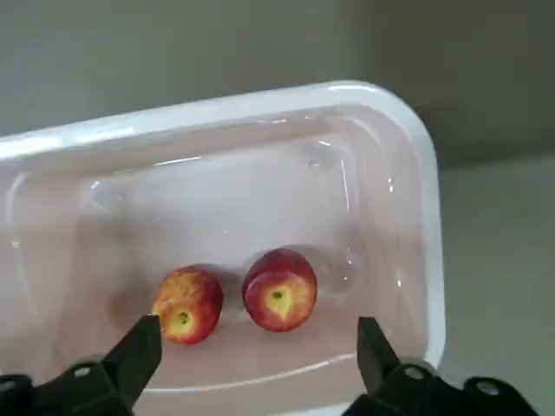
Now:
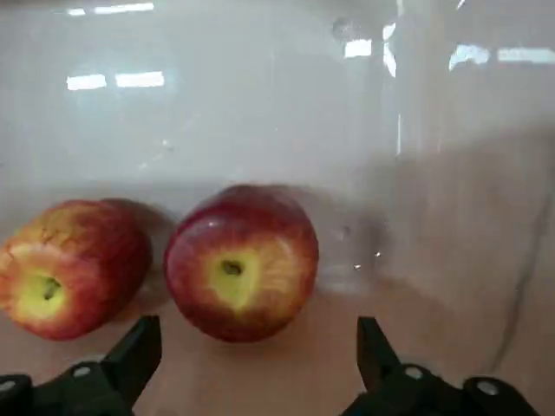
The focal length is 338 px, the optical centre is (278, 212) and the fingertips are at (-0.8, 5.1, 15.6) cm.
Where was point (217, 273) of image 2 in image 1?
[270, 299]
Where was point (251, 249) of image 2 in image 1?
[286, 285]
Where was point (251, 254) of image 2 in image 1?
[286, 287]
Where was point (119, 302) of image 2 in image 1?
[217, 320]
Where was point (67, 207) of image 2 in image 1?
[183, 274]
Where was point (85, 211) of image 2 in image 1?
[194, 275]
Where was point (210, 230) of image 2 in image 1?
[265, 278]
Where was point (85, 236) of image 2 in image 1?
[200, 289]
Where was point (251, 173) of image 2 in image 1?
[273, 241]
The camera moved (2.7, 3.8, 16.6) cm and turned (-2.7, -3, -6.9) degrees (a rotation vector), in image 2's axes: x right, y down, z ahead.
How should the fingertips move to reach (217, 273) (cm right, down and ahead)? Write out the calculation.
Match in image 1: (270, 299)
Lens distortion: small
Without the rotation = (270, 299) rotated by (2.7, 3, 6.9) degrees = (278, 282)
Shift in x = 278 - 217 = 61 px
Pixels from centre = 278 - 278 = 0 px
Depth = (focal length * move right - pixels from centre * move ahead) / shift = (338 * 2.7 - 0 * 16.6) / 61 = (912.6 - 0) / 61 = 912.6 / 61 = 15.0 cm
Right of the camera = (x - centre x) * depth / focal length = (217 - 278) * 15.0 / 338 = -2.7 cm
Down from the camera = (y - centre y) * depth / focal length = (273 - 212) * 15.0 / 338 = 2.7 cm
Offset = (right, down, depth) - fingertips = (-2.7, 2.7, 15.0) - (-0.8, 5.1, 15.6) = (-1.9, -2.4, -0.6) cm
Is that point where the fingertips would close? no
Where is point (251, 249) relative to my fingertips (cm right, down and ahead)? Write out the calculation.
Match in image 1: (286, 285)
Lens distortion: small
Without the rotation = (286, 285) rotated by (2.7, 3, 6.9) degrees = (296, 270)
Shift in x = 296 - 251 = 45 px
Pixels from centre = 296 - 278 = 18 px
Depth = (focal length * move right - pixels from centre * move ahead) / shift = (338 * 2.7 - 18 * 16.6) / 45 = (912.6 - 298.8) / 45 = 613.8 / 45 = 13.6 cm
Right of the camera = (x - centre x) * depth / focal length = (251 - 278) * 13.6 / 338 = -1.1 cm
Down from the camera = (y - centre y) * depth / focal length = (249 - 212) * 13.6 / 338 = 1.5 cm
Offset = (right, down, depth) - fingertips = (-1.1, 1.5, 13.6) - (-0.8, 5.1, 15.6) = (-0.3, -3.6, -2.0) cm
Is that point where the fingertips would close? no
